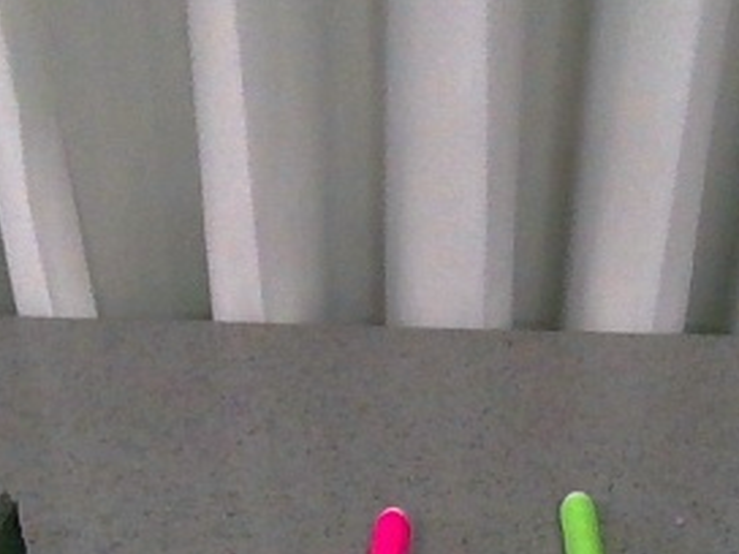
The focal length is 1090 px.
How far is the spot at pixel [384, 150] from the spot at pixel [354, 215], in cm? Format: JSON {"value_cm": 5.3}
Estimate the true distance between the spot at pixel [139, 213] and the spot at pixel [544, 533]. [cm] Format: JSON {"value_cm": 32.3}
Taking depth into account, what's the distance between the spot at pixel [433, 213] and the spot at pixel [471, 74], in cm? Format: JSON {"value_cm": 9.0}
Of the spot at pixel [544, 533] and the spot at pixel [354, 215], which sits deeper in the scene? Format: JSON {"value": "spot at pixel [354, 215]"}
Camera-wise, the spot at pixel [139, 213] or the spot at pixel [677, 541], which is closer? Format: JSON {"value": "spot at pixel [677, 541]"}
